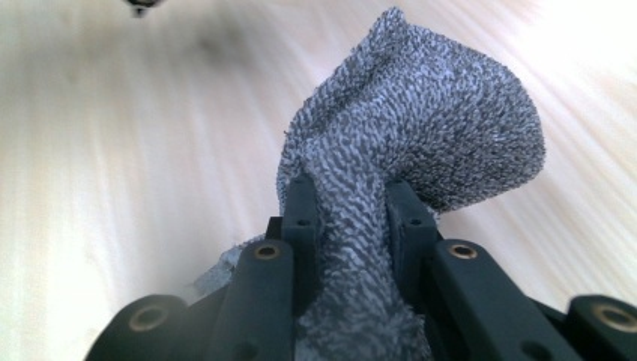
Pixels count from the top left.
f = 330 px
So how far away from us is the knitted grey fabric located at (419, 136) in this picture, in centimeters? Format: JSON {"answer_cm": 9.3}
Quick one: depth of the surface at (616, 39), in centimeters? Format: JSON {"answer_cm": 23.1}
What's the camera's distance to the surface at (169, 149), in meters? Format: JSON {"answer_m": 0.207}
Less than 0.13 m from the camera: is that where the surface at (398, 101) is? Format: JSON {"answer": true}
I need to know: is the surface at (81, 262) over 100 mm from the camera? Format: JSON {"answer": true}
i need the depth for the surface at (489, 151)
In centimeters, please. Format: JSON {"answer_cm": 9.7}
